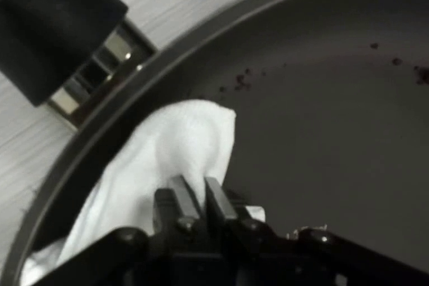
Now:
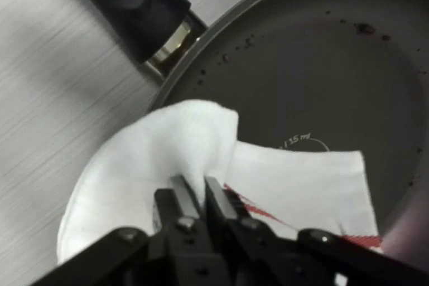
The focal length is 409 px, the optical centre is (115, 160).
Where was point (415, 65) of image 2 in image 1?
out of view
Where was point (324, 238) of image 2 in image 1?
on the gripper
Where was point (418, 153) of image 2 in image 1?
out of view
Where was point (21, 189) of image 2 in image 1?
out of view
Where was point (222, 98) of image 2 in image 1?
hidden
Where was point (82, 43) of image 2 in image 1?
out of view
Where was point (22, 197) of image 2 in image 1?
out of view
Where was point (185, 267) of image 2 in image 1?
on the gripper
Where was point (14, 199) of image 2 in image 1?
out of view
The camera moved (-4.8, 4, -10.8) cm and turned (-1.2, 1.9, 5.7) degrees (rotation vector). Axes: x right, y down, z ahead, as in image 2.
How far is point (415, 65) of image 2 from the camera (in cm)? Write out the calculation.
In image 1: out of view, so can't triangulate
Depth by eye ≈ 31.4 cm
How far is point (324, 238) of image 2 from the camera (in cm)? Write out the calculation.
In image 1: it moves with the camera, so can't triangulate
Depth by eye ≈ 11.9 cm
